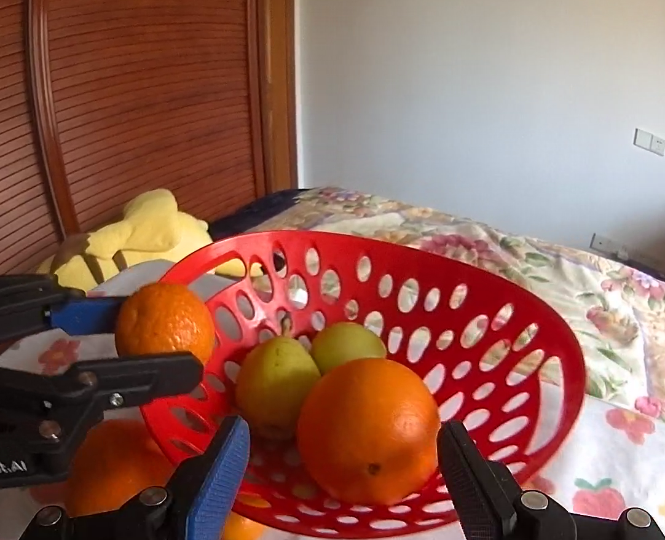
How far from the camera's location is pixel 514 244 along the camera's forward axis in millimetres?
1076

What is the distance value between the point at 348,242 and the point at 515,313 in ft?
0.455

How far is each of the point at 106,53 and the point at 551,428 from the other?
1.028 m

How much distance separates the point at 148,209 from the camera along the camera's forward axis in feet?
2.175

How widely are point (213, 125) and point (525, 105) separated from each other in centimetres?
139.7

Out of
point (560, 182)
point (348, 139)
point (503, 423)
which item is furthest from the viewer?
point (348, 139)

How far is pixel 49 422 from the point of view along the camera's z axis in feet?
0.264

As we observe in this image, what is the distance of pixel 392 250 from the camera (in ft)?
0.968

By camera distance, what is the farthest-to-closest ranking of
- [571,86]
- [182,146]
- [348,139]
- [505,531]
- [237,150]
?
[348,139] → [571,86] → [237,150] → [182,146] → [505,531]

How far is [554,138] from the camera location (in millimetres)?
1517

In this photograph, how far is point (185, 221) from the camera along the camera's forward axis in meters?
0.710

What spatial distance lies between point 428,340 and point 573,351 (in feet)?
0.425

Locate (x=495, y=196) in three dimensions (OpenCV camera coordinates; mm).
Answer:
(834, -400, 1819)

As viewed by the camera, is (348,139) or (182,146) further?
(348,139)

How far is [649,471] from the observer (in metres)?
0.180

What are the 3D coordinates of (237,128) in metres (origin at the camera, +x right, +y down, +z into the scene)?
(-0.299, -0.455, 1.121)

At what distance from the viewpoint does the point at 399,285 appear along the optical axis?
0.962 feet

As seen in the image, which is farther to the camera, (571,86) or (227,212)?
(571,86)

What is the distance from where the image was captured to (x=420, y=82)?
174.1cm

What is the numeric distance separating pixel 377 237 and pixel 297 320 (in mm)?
855

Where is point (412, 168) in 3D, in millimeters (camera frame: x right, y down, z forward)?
(431, -567, 1996)

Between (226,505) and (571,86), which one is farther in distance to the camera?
(571,86)

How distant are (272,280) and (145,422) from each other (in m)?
0.161
